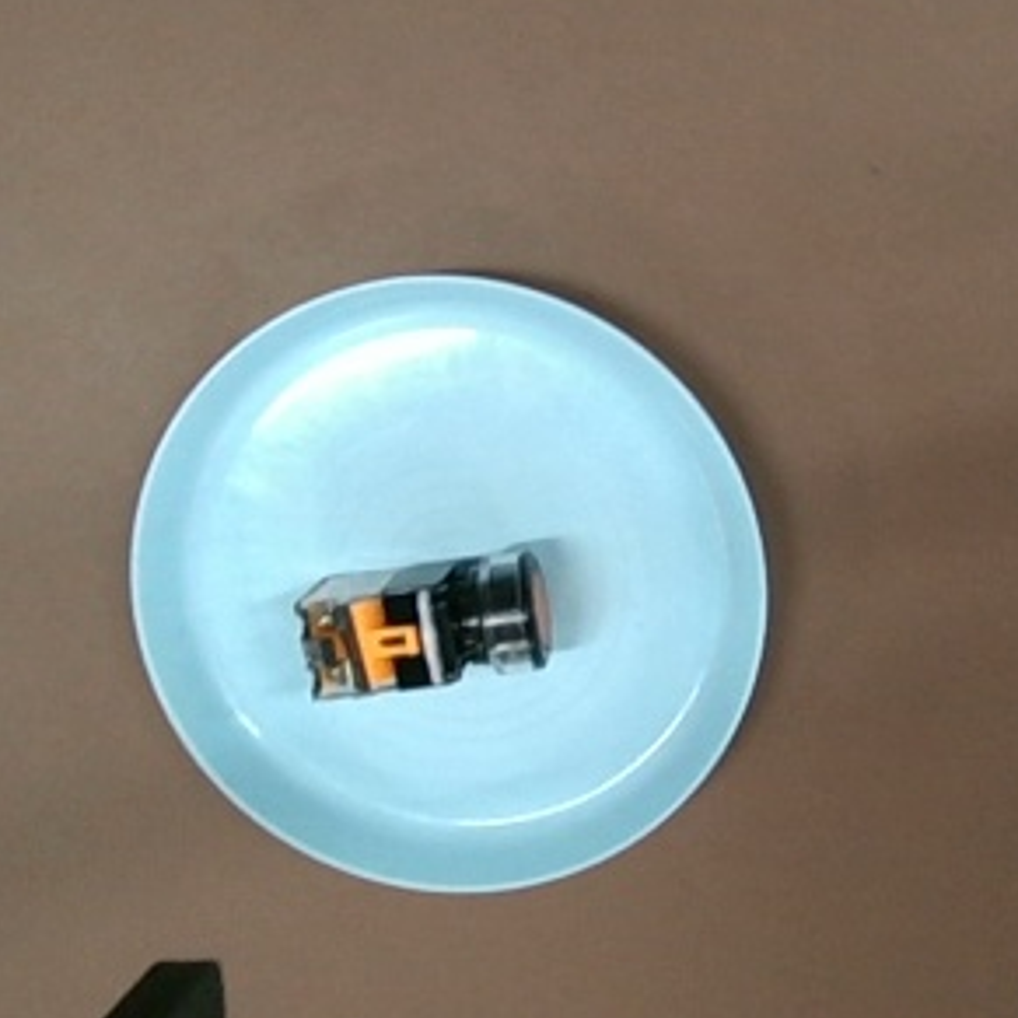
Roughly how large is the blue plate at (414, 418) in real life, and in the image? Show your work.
True size: about 18.4 cm
Opposite edges: (134, 584), (764, 584)
Size in pixels = 764 - 134 = 630 px
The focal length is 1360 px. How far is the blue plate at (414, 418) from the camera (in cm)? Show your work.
Distance from the camera = focal length * true size / size in pixels = 1360 * 18.4 / 630 = 39.7 cm
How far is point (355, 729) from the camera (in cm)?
41.7
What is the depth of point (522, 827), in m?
0.420
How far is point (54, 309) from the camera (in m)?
0.394
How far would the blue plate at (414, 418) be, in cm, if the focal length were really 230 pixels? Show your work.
Distance from the camera = focal length * true size / size in pixels = 230 * 18.4 / 630 = 6.7 cm
